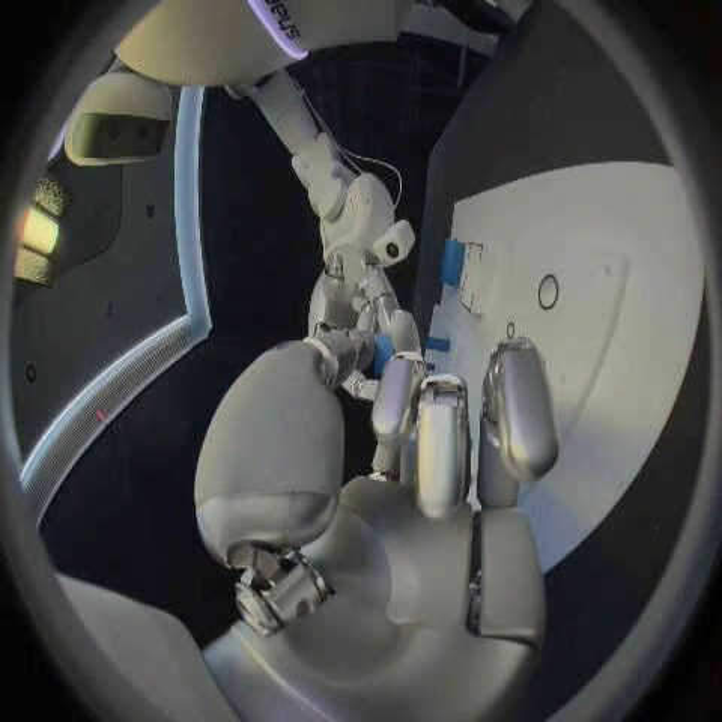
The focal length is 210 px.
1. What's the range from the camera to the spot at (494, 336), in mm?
190 millimetres
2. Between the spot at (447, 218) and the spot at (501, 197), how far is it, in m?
0.225 metres
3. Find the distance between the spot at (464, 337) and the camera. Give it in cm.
27.3 centimetres
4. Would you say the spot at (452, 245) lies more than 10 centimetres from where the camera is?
yes
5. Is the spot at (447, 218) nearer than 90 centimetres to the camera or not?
yes
